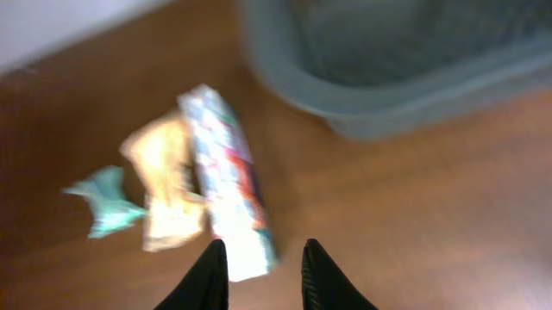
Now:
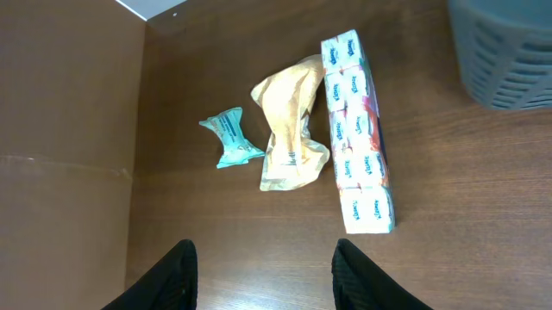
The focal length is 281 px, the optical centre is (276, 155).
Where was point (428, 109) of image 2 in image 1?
[290, 149]
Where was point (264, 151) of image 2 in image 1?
[145, 210]
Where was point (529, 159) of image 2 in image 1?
[368, 182]
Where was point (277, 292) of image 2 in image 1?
out of view
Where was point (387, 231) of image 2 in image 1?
[266, 271]
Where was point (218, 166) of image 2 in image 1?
[94, 236]
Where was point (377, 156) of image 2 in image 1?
[251, 203]
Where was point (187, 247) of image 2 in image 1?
on the gripper
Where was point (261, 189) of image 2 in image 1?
[147, 249]
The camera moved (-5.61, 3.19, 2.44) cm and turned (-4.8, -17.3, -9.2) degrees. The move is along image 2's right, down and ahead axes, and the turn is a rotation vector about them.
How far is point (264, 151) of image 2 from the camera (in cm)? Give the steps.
Match in image 1: (145, 210)
Lens distortion: small
With the camera's turn undone = (145, 210) rotated by (4.8, 17.3, 9.2) degrees = (234, 169)
Disparity in x = 234 - 264 = -30 px
Pixels from centre = 234 - 276 = -42 px
Depth = (focal length * move right - pixels from centre * move ahead) / disparity = (281 * (-5.61) - (-42) * 2.44) / (-30) = (-1576.41 - (-102.48)) / (-30) = -1473.93 / (-30) = 49.1 cm
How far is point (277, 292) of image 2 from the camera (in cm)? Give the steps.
Match in image 1: out of view, so can't triangulate
Depth by eye ≈ 44.3 cm
